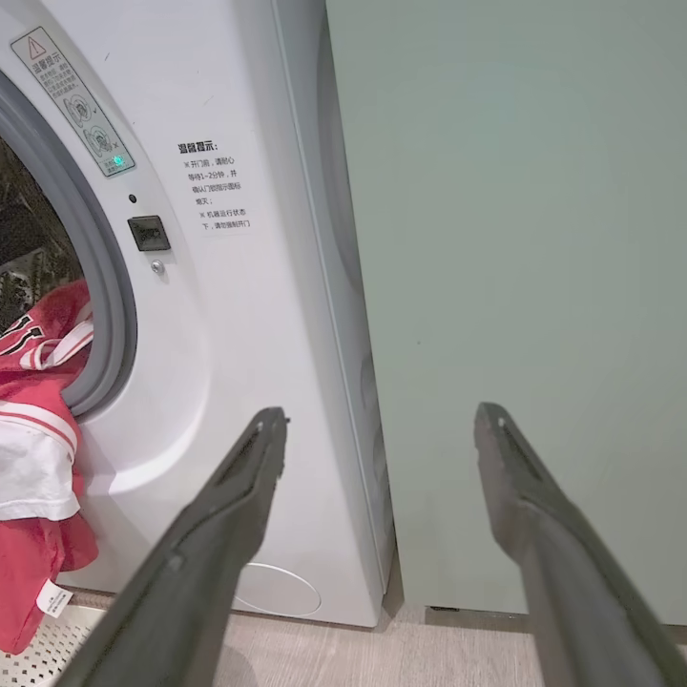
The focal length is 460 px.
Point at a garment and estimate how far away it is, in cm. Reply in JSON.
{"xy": [10, 423], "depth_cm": 39.0}
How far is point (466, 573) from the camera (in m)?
0.44
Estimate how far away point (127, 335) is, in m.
0.36
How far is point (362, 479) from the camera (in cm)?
39.6
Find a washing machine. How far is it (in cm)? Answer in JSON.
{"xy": [27, 144], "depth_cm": 27.3}
